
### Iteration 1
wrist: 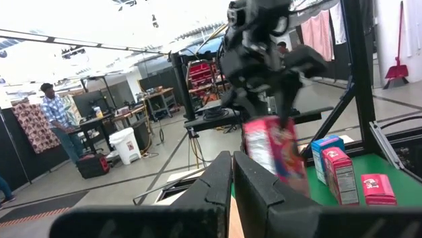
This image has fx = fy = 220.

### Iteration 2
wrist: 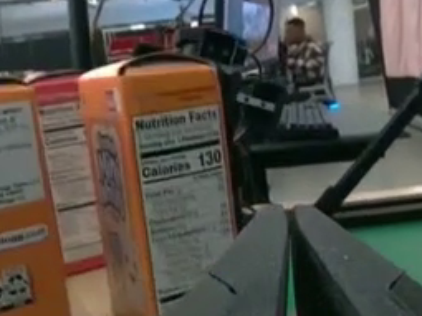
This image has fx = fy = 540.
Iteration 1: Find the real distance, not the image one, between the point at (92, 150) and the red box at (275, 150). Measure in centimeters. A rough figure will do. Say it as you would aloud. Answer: Four hundred forty-three centimetres.
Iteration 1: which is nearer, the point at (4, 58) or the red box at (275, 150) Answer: The red box at (275, 150).
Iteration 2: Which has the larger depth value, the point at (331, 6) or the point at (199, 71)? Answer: The point at (331, 6).
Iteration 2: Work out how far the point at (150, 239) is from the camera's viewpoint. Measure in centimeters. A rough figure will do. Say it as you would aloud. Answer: Twenty-one centimetres.
